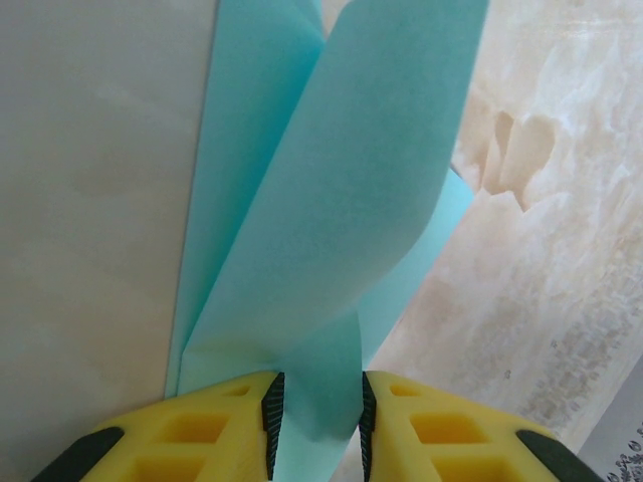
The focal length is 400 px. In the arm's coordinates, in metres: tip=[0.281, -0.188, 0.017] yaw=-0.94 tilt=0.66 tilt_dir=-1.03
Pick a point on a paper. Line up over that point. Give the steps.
Paper: at (313, 243)
Going straight down, the gripper lands at: (318, 388)
Gap right in the picture ~ -0.004 m
Gap up in the picture ~ 0.042 m
Picture right, in the arm's axes = (cos(yaw), sin(yaw)) = (cos(-0.94), sin(-0.94)) = (0.590, -0.808)
Picture up, in the arm's axes = (-sin(yaw), cos(yaw)) = (0.808, 0.590)
Move = gap right * picture right + gap up * picture up = -0.004 * (0.590, -0.808) + 0.042 * (0.808, 0.590) = (0.032, 0.028) m
Target = tip + move = (0.281, -0.188) + (0.032, 0.028) = (0.313, -0.160) m
Length of the move = sqrt(0.032**2 + 0.028**2) = 0.043 m
Lined up before the move (within 0.02 m)? 0.043 >= 0.02, so no
